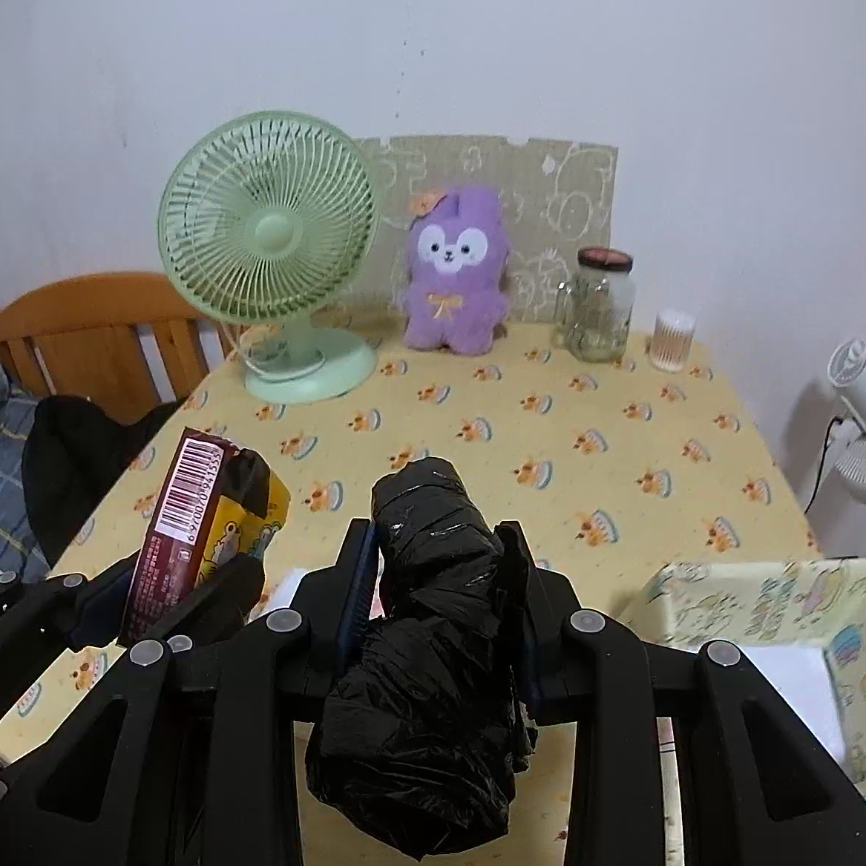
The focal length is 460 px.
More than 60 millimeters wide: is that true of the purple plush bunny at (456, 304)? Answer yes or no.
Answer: Yes
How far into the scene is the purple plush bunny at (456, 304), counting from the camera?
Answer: Somewhere near 55.8 centimeters.
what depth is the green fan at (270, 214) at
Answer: It's roughly 35.2 centimeters from the lens.
